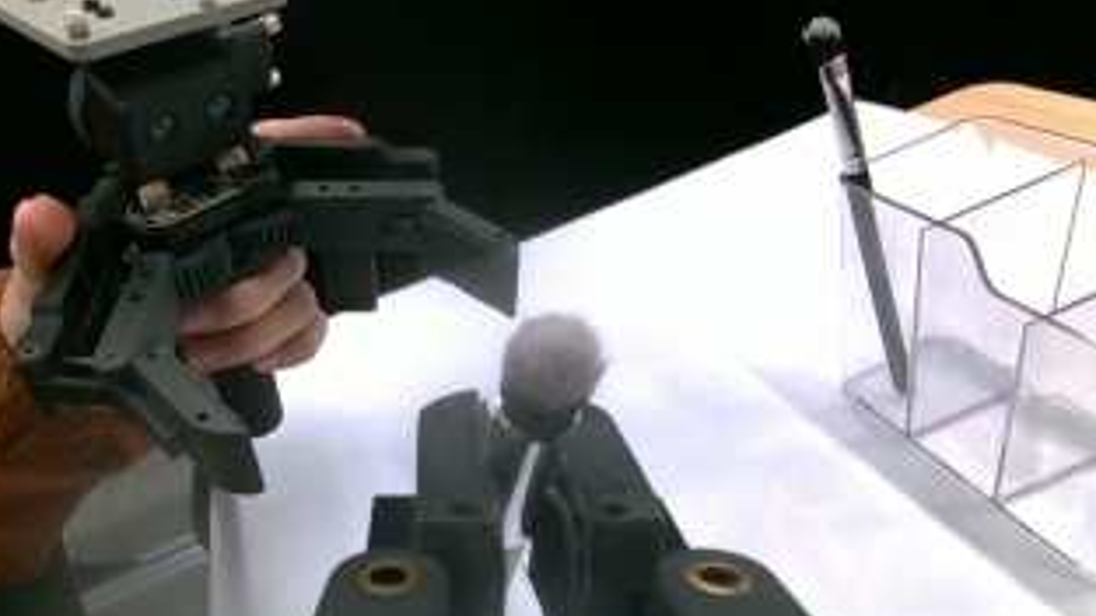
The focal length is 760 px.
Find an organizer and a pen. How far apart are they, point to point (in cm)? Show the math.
Organizer: pixel (1020, 218), depth ≈ 24.9 cm
Pen: pixel (824, 36), depth ≈ 24.8 cm
Difference across the image ≈ 8.8 cm
Depth difference = 24.9 - 24.8 = 0.1 cm
Distance = √(difference across the image² + depth difference²) = √(8.8² + 0.1²) = 8.8 cm
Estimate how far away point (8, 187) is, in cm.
100.7
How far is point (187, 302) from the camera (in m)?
0.226
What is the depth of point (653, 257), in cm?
46.3
